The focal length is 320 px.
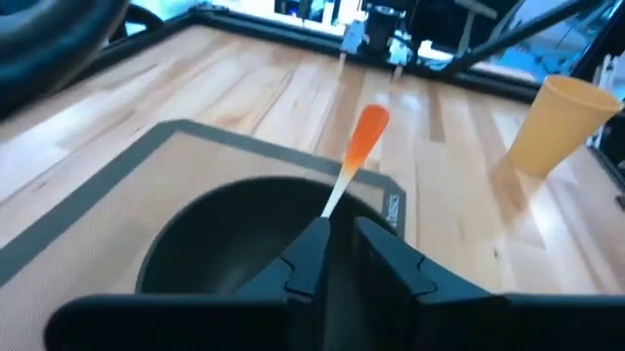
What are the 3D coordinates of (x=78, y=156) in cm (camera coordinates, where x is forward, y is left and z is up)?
(31.4, 23.7, 2.2)

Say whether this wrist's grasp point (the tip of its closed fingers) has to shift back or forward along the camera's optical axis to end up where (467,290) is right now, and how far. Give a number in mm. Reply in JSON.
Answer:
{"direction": "back", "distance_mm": 50}

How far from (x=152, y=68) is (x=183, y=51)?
8.2cm

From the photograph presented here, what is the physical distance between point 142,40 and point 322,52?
0.314m

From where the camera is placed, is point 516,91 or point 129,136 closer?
point 129,136

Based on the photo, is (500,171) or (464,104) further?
(464,104)

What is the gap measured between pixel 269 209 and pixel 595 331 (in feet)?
0.683

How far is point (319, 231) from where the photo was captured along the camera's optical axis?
92 millimetres

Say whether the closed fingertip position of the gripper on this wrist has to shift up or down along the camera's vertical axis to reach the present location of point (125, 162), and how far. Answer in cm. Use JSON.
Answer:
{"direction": "up", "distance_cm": 3.6}

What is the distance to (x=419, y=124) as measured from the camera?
0.461 m

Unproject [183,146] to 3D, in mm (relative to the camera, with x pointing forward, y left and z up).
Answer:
(349, 145, 35)

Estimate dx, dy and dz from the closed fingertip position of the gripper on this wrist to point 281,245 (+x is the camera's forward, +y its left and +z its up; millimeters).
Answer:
(128, 35, -31)

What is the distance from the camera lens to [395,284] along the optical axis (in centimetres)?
6.8

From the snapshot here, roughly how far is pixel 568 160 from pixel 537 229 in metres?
0.192

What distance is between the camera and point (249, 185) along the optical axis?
8.87 inches

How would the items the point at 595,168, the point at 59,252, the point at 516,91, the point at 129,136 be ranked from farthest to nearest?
the point at 516,91, the point at 595,168, the point at 129,136, the point at 59,252

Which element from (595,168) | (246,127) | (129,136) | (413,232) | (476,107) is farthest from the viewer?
(476,107)

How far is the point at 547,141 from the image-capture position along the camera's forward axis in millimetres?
377

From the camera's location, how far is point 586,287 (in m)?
0.286

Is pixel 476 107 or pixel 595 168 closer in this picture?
pixel 595 168

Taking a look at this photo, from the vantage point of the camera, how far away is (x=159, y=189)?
29.9 cm

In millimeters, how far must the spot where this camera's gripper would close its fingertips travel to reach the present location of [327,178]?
235

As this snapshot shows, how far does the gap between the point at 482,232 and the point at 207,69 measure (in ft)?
1.449

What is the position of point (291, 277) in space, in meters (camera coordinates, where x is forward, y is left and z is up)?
(0.065, 0.005, -0.020)

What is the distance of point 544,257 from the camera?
30.5 cm

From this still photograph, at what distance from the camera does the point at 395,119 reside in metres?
0.463

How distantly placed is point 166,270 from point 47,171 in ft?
0.628
